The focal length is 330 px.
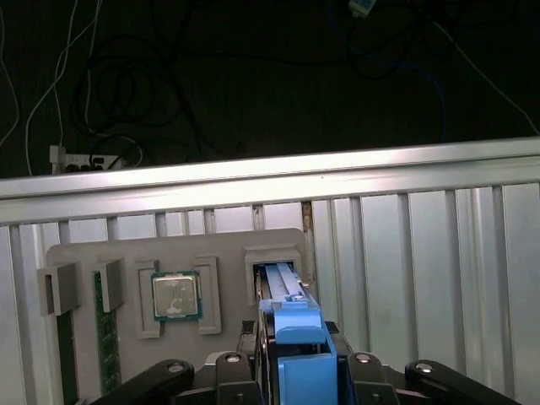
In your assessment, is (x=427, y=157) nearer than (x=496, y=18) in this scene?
Yes

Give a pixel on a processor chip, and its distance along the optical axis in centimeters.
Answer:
(175, 295), 25.2 centimeters

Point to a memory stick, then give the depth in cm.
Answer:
(105, 338), 24.6 cm

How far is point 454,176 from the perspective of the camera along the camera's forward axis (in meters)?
0.274

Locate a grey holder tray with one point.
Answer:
(224, 245)

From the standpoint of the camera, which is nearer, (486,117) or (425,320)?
(425,320)

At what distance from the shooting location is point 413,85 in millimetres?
1100

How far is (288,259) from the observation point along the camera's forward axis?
23.1 centimetres

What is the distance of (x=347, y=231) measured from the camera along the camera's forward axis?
0.901 feet

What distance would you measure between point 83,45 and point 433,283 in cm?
125.4

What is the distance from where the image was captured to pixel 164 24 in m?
1.081

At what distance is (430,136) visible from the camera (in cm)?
110.8

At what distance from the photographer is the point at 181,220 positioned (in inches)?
10.68

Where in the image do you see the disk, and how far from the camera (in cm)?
[297, 342], 12.0 cm

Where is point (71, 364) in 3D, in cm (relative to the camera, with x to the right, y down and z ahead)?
(-15.7, 12.4, 26.0)

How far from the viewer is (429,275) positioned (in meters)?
0.276

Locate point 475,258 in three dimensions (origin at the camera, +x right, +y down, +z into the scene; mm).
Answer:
(172, 43, 276)

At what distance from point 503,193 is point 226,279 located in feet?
0.784

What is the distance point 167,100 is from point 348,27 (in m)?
0.643

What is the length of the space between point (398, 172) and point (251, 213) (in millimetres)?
125
